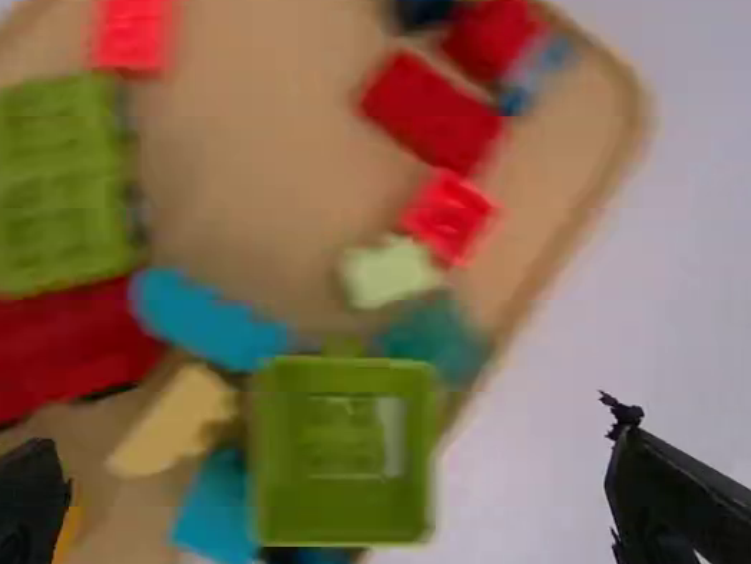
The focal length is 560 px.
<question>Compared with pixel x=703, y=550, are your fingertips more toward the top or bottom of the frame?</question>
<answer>Top.</answer>
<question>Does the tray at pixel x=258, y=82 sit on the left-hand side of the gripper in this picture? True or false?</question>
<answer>True.</answer>
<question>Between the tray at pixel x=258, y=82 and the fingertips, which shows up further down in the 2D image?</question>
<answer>The fingertips.</answer>
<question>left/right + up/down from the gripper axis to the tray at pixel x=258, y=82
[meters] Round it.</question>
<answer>0.04 meters left, then 0.03 meters up.</answer>
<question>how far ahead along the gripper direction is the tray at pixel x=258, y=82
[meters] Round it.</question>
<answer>0.20 meters.</answer>
